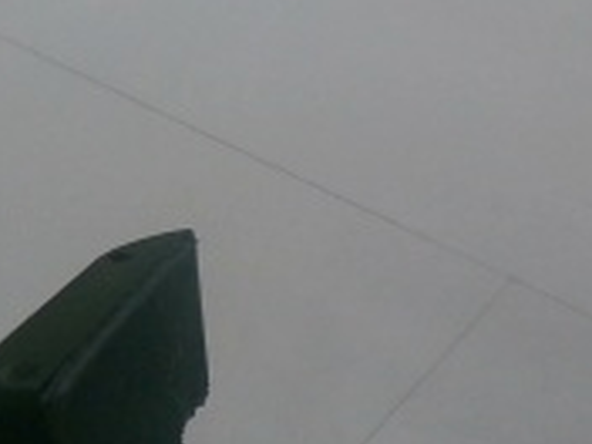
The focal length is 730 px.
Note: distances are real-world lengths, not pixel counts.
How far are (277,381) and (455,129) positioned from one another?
0.348 ft

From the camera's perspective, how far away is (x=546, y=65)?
25.3cm

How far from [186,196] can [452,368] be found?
10.4cm

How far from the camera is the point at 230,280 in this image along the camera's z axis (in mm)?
201

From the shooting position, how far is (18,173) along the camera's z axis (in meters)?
0.26

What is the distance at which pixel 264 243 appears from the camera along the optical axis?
0.688ft

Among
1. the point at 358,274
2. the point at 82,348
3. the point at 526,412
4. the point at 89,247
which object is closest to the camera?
the point at 82,348

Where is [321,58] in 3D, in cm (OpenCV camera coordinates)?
(1.1, -6.2, 28.2)

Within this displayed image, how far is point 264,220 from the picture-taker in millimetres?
217

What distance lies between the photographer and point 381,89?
259 mm

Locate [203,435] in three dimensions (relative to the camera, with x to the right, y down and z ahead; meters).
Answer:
(-0.020, 0.047, 0.166)

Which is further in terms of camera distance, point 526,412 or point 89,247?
point 89,247

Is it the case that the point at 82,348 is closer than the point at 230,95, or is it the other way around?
the point at 82,348

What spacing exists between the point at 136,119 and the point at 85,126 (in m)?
0.02

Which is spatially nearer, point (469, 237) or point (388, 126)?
point (469, 237)

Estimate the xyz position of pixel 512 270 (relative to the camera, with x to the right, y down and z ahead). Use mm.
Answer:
(56, 13, 183)

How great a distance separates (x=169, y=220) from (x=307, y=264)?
0.05 meters

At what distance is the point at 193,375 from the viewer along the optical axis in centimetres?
9.9

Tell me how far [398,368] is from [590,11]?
0.604 feet

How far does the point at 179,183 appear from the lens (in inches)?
9.40

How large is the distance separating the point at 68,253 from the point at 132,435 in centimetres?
14.9

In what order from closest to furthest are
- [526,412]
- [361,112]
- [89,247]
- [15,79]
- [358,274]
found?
[526,412]
[358,274]
[89,247]
[361,112]
[15,79]

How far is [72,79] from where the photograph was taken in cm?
30.1
